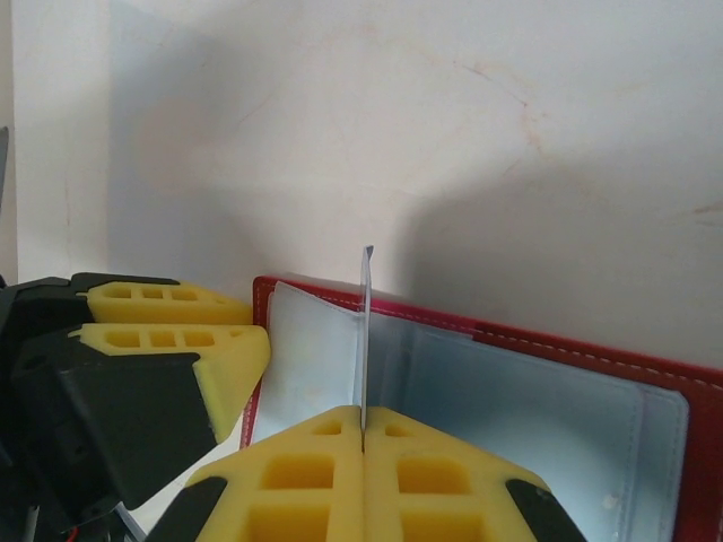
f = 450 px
Question: am i right that the spot at pixel column 296, row 218 is further from camera than the spot at pixel column 181, row 244
Answer: Nope

Question: Does the spot at pixel column 603, row 334 or the spot at pixel column 272, row 200 sit farther from the camera?
Answer: spot at pixel column 272, row 200

Question: Give me the direct distance from the spot at pixel column 181, row 244 to the spot at pixel column 296, row 218. I need it in metres.
Answer: 0.10

Question: Need depth of the spot at pixel column 211, row 157 from the camera. I need it in metres.
Answer: 0.21

Question: How far away does the spot at pixel column 412, row 409 sit from the point where this was shot? I need it in metres.
Answer: 0.13

Question: The spot at pixel column 489, row 25 — depth? I need it in metres.
Answer: 0.11

